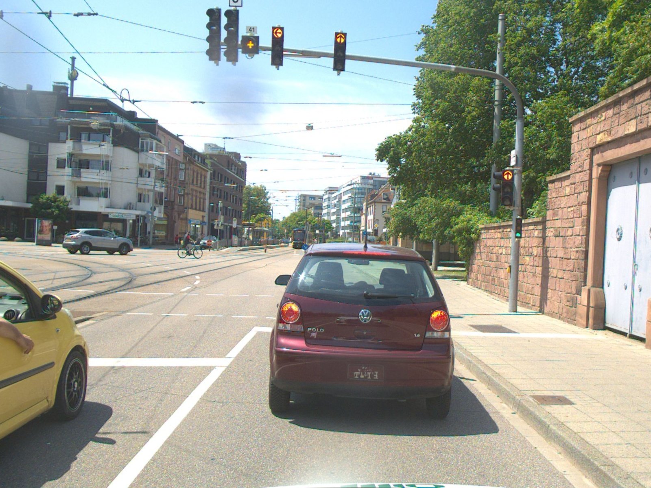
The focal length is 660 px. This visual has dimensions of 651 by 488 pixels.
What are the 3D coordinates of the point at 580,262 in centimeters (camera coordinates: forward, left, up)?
(1247, -492, -35)

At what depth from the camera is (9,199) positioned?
223 ft

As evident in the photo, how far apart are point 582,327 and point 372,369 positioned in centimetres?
782

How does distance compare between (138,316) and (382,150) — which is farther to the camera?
(382,150)

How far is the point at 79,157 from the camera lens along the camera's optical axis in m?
71.5

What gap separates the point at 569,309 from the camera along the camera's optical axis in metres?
12.9

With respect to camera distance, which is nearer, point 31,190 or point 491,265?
point 491,265

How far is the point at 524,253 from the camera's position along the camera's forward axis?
1650 cm

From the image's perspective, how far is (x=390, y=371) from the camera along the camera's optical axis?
527 centimetres

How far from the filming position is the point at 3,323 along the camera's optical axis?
4248 millimetres

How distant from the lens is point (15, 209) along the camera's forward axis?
69.3 metres

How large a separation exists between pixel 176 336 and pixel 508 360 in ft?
16.1

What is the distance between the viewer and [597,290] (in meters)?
11.8

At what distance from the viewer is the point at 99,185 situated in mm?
71580

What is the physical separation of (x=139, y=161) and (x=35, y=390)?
7502cm

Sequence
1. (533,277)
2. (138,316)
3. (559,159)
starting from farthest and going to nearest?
(559,159) > (533,277) > (138,316)

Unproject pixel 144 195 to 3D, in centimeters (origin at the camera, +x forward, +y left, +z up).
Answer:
(7663, 2076, 534)

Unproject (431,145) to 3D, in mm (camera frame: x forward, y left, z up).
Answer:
(25263, -4092, 3650)

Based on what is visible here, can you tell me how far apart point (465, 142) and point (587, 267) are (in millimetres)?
13175

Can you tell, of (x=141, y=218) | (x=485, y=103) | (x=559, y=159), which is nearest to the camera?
(x=559, y=159)

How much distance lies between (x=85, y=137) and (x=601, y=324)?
7157 centimetres

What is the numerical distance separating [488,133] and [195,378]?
853 inches
